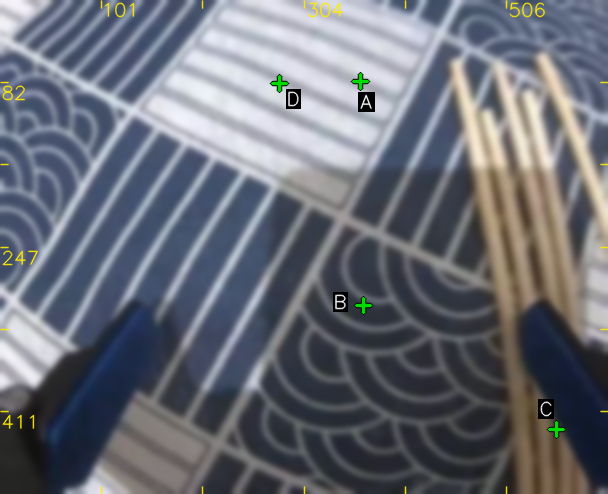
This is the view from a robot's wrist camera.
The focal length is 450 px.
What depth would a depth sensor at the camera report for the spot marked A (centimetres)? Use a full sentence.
The estimated depth of the spot marked A from the camera is 13.7 centimeters.
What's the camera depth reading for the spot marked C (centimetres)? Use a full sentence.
From the viewpoint of this photo, the spot marked C is 11.4 centimeters away.
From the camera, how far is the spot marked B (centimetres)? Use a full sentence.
The spot marked B appears at a camera distance of 12.4 centimeters.
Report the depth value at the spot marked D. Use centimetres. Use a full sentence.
The picture puts the spot marked D at a depth of 13.7 centimeters.
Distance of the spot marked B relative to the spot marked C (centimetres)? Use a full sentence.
The estimated distance from the spot marked B to the spot marked C is 7.2 centimeters.
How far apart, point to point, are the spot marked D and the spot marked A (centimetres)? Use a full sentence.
Measured point to point, the spot marked D and the spot marked A are 2.6 centimeters apart.
